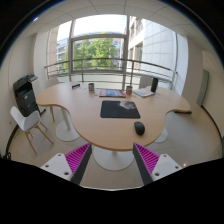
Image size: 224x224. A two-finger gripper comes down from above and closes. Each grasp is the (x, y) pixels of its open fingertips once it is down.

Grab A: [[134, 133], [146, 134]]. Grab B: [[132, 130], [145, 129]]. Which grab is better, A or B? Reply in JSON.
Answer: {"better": "B", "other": "slips"}

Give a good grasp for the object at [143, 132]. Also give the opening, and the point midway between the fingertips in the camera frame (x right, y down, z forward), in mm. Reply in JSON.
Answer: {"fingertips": [[133, 129], [145, 130]], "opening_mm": 80, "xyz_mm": [167, 112, 510]}

